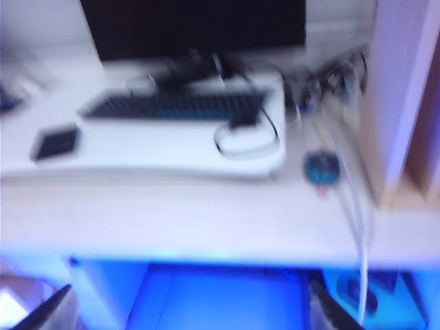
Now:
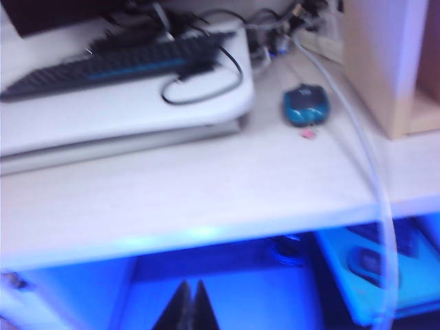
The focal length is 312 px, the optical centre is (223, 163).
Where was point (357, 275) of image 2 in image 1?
[344, 301]
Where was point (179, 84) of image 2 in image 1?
[229, 135]
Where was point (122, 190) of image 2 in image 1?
[180, 212]
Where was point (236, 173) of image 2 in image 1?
[264, 215]
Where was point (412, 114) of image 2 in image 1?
[396, 194]
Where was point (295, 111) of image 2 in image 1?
[313, 173]
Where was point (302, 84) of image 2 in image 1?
[322, 151]
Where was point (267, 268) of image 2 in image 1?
[271, 280]
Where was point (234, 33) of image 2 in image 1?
[274, 90]
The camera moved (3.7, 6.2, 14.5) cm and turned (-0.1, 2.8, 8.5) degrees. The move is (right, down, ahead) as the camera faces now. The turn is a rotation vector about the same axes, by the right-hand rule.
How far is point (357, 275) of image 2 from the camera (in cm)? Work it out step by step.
In image 1: (344, 301)
Lens distortion: small
Without the rotation = (344, 301) rotated by (0.1, -2.8, -8.5) degrees = (345, 280)
Parallax in x = 345 − 357 = -12 px
Pixels from centre = 345 − 223 = 122 px
Depth = (focal length × move right − pixels from centre × move ahead) ÷ parallax = (312 × 3.7 − 122 × 14.5) ÷ (-12) = (1154.4 − 1769) ÷ (-12) = -614.6 ÷ (-12) = 51.2 cm
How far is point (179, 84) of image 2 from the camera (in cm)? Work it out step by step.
In image 1: (229, 135)
Lens distortion: small
Without the rotation = (229, 135) rotated by (0.1, -2.8, -8.5) degrees = (210, 135)
Parallax in y = 135 − 84 = 51 px
Pixels from centre = 135 − 163 = -28 px
Depth = (focal length × move down − pixels from centre × move ahead) ÷ parallax = (312 × 6.2 − (-28) × 14.5) ÷ 51 = (1934.4 − (-406)) ÷ 51 = 2340.4 ÷ 51 = 45.9 cm
